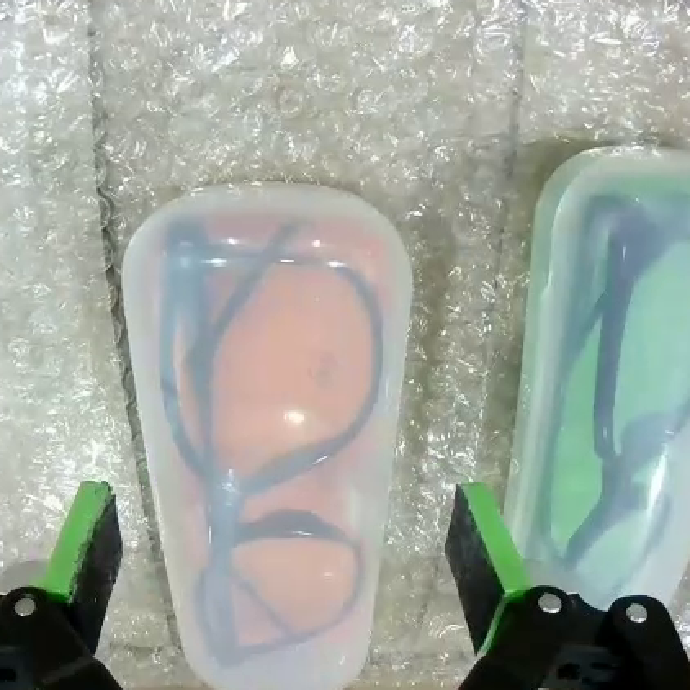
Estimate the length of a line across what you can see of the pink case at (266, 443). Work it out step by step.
Physical size ≈ 6.7 cm
Edge pixels: (146, 443), (394, 443)
Size in the image = 394 - 146 = 248 px
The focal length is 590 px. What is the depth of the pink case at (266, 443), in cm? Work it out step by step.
Depth = focal length * physical size / size in the image = 590 * 6.7 / 248 = 15.9 cm
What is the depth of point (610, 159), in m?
0.109
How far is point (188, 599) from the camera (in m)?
0.180
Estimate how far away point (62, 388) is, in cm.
15.4
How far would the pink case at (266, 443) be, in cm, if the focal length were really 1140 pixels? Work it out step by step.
Depth = focal length * physical size / size in the image = 1140 * 6.7 / 248 = 30.8 cm
